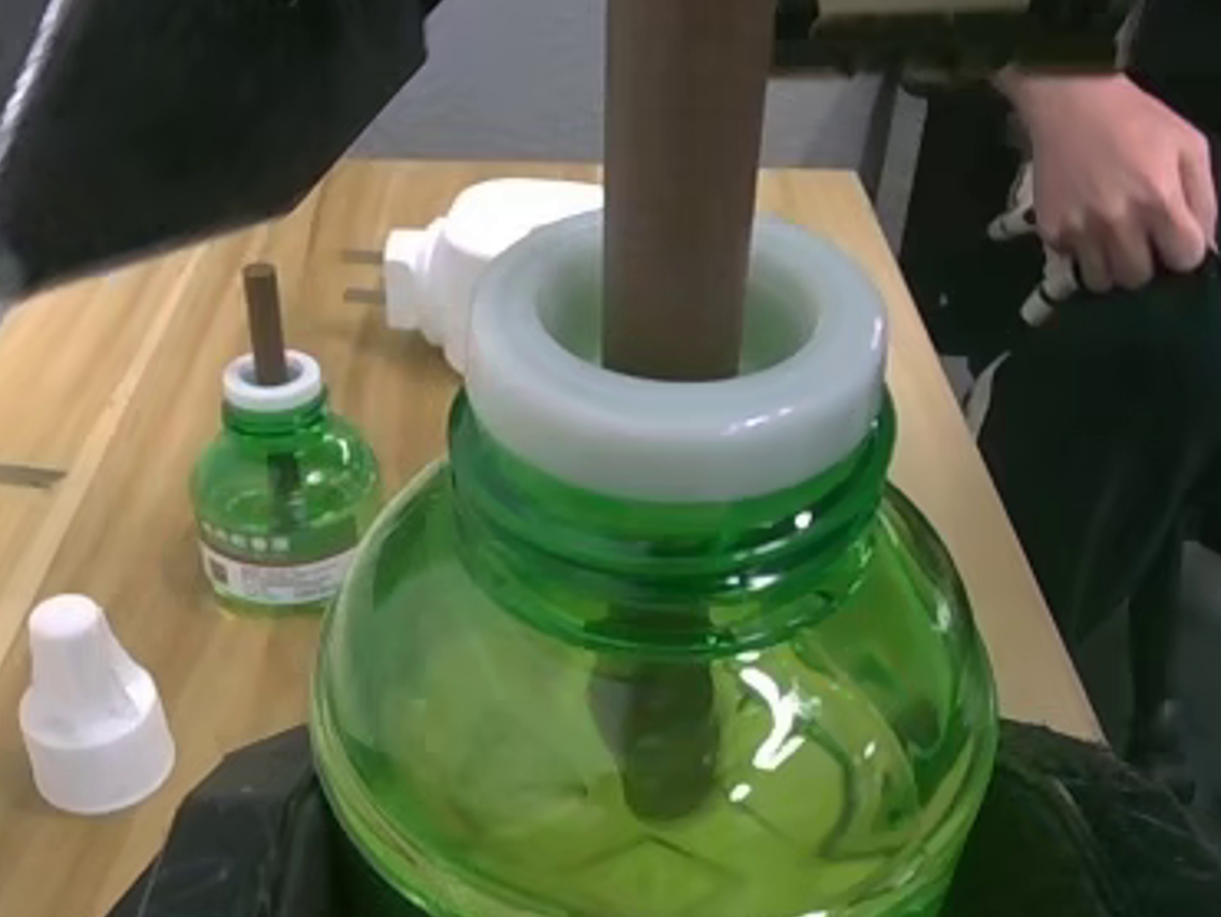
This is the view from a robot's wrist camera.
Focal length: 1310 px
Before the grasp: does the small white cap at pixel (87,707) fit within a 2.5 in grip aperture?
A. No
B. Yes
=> B. Yes
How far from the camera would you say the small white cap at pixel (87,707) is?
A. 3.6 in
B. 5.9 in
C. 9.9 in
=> C. 9.9 in
